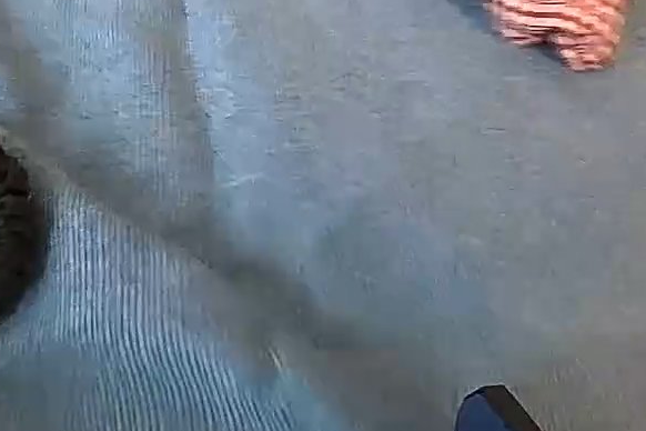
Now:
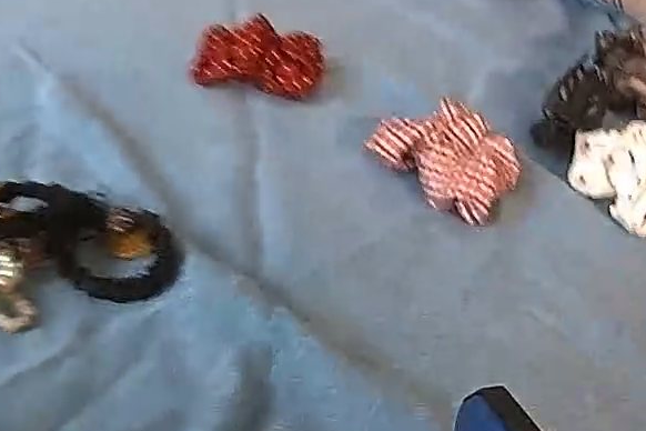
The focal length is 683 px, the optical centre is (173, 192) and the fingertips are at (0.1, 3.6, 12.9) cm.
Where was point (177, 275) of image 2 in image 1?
[44, 264]
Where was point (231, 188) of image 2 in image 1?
[137, 25]
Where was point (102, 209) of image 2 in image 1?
out of view
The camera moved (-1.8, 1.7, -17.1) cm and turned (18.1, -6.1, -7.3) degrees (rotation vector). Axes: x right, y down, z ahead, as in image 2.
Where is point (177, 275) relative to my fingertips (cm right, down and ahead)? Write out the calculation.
Match in image 1: (44, 264)
Lens distortion: small
Without the rotation = (44, 264) rotated by (-18.1, 6.1, 7.3) degrees = (88, 480)
Disparity in y = 480 − 275 = 205 px
Pixels from centre = 480 − 192 = 288 px
Depth = (focal length × move down − pixels from centre × move ahead) ÷ disparity = (683 × 1.7 − 288 × (-17.1)) ÷ 205 = (1161.1 − (-4924.8)) ÷ 205 = 6085.9 ÷ 205 = 29.7 cm
Right of the camera = (x − centre x) × depth ÷ focal length = (177 − 173) × 29.7 ÷ 683 = 0.2 cm
Down from the camera = (y − centre y) × depth ÷ focal length = (275 − 192) × 29.7 ÷ 683 = 3.6 cm
From the fingertips = (right, down, depth) − fingertips = (0.2, 3.6, 29.7) − (0.1, 3.6, 12.9) = (0.1, 0.0, 16.8) cm
Between the fingers? no
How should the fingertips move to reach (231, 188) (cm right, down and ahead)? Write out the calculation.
Match in image 1: (137, 25)
Lens distortion: small
Without the rotation = (137, 25) rotated by (-18.1, 6.1, 7.3) degrees = (218, 245)
Disparity in y = 245 − 188 = 57 px
Pixels from centre = 245 − 192 = 53 px
Depth = (focal length × move down − pixels from centre × move ahead) ÷ disparity = (683 × 1.7 − 53 × (-17.1)) ÷ 57 = (1161.1 − (-906.3)) ÷ 57 = 2067.4 ÷ 57 = 36.3 cm
Right of the camera = (x − centre x) × depth ÷ focal length = (231 − 173) × 36.3 ÷ 683 = 3.1 cm
Down from the camera = (y − centre y) × depth ÷ focal length = (188 − 192) × 36.3 ÷ 683 = -0.2 cm
From the fingertips = (right, down, depth) − fingertips = (3.1, -0.2, 36.3) − (0.1, 3.6, 12.9) = (3.0, -3.8, 23.4) cm
Between the fingers? no
